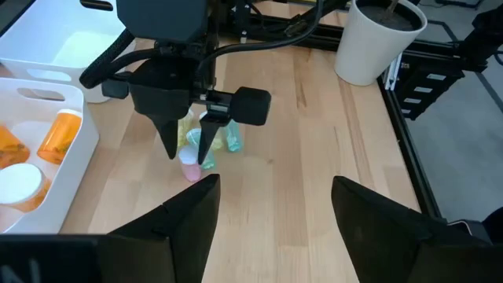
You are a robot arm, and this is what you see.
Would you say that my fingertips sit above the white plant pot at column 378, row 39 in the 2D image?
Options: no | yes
no
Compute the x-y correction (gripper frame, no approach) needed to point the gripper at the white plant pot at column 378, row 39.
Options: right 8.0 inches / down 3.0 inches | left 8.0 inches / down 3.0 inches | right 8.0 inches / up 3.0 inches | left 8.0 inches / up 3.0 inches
right 8.0 inches / up 3.0 inches
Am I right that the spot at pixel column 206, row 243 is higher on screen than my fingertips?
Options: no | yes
no
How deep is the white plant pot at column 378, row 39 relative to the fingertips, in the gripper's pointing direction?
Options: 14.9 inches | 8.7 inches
14.9 inches
